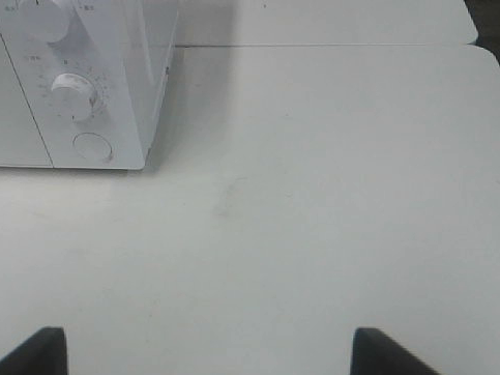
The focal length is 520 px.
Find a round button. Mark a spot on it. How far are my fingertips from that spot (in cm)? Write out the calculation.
Where the fingertips would meet: pixel (210, 364), depth ≈ 12.0 cm
Round button: pixel (91, 145), depth ≈ 49.0 cm
Ahead = object depth - fingertip depth = 49.0 - 12.0 = 37.0 cm
Right of the fingertips ≈ -11.2 cm
Down from the fingertips ≈ -11.1 cm
Total distance = sqrt(ahead^2 + right^2 + down^2) = sqrt(37.0^2 + (-11.2)^2 + (-11.1)^2) = 40.2 cm
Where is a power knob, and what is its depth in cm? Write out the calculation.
Location: (72, 92)
Edge pixels: (64, 116), (81, 77)
Apparent size = sqrt((81 - 64)^2 + (116 - 77)^2) = 43 px
Actual size ≈ 3.6 cm
Distance from the camera = focal length * actual size / apparent size = 520 * 3.6 / 43 = 43.5 cm
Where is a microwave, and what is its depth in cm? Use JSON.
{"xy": [18, 83], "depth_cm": 44.0}
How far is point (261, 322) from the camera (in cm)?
41.5
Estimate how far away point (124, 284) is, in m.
0.445
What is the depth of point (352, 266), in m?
0.445
